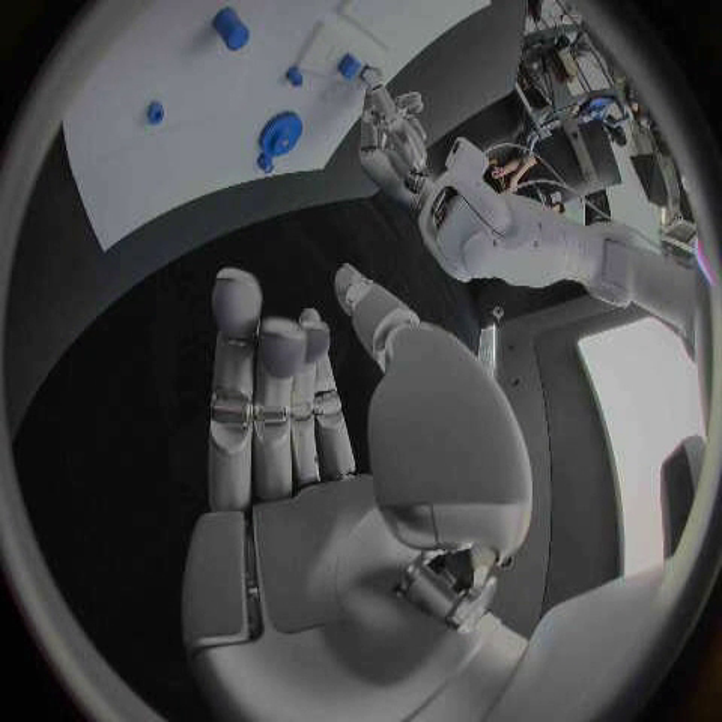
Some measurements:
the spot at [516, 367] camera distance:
1787mm
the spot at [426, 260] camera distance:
1631mm
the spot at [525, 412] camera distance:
1380mm
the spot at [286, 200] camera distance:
371mm
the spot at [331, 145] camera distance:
275mm
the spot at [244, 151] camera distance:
178mm
